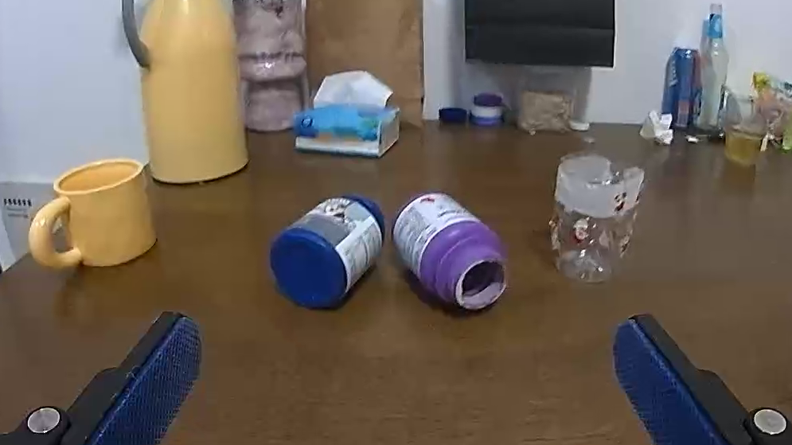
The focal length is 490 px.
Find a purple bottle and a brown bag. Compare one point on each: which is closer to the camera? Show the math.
Purple bottle: at (455, 255), depth ~ 32.5 cm
Brown bag: at (362, 25), depth ~ 82.8 cm
Depths: 32.5 < 82.8
Closer to the camera: purple bottle
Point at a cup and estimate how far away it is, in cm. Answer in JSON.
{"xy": [101, 201], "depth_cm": 36.9}
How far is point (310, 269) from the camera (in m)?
0.334
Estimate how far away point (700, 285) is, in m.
0.358
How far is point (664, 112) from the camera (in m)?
0.905
